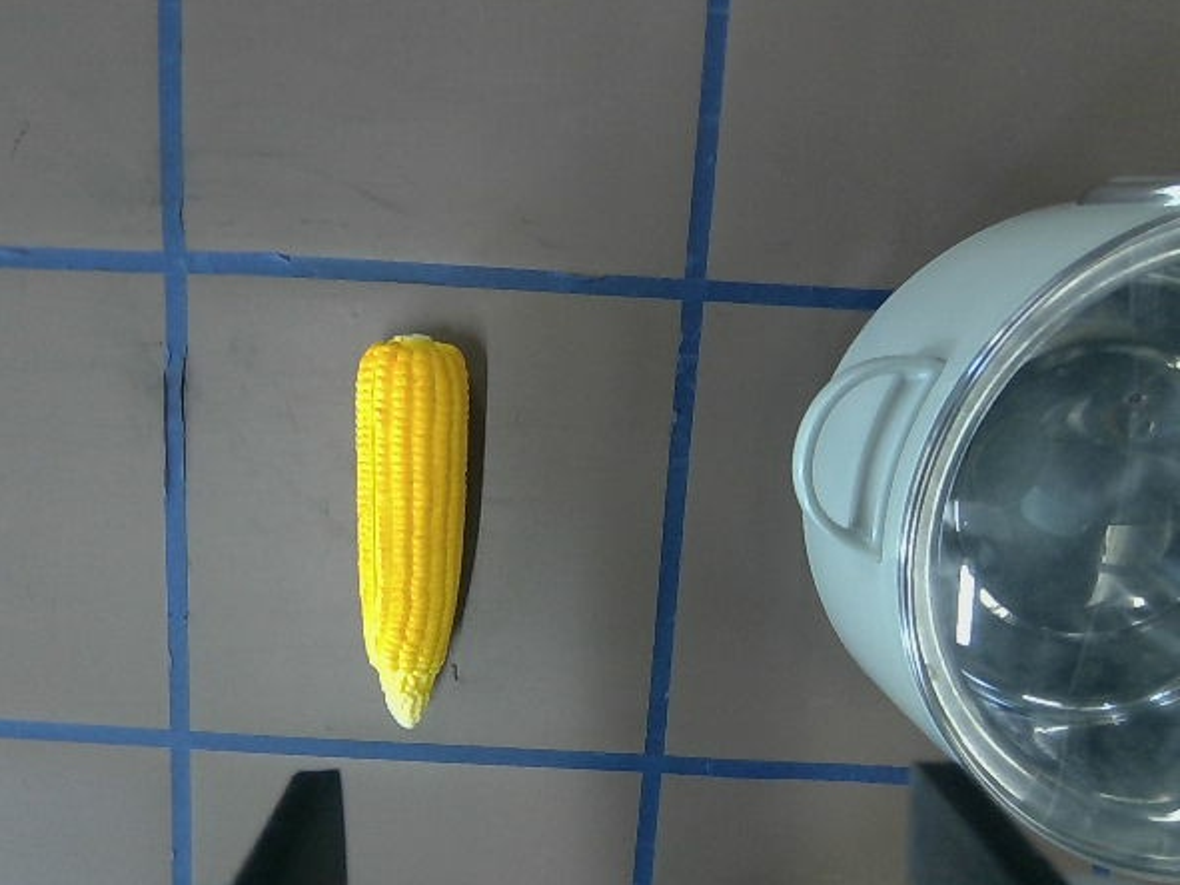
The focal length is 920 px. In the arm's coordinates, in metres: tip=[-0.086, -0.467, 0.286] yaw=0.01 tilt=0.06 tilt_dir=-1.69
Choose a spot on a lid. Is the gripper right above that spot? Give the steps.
Lid: at (1041, 564)
Going straight down, the gripper lands at: (577, 477)
Gap right in the image ~ 0.194 m
Gap up in the image ~ -0.028 m
Image right, in the arm's axes = (cos(yaw), sin(yaw)) = (cos(0.01), sin(0.01)) = (1.000, 0.010)
Image up, in the arm's axes = (-sin(yaw), cos(yaw)) = (-0.010, 1.000)
Move = gap right * image right + gap up * image up = 0.194 * (1.000, 0.010) + (-0.028) * (-0.010, 1.000) = (0.194, -0.026) m
Goal = tip + move = (-0.086, -0.467) + (0.194, -0.026) = (0.108, -0.493) m
Length of the move = sqrt(0.194**2 + (-0.026)**2) = 0.196 m
Lined up (within 0.02 m)? 0.196 >= 0.02, so no
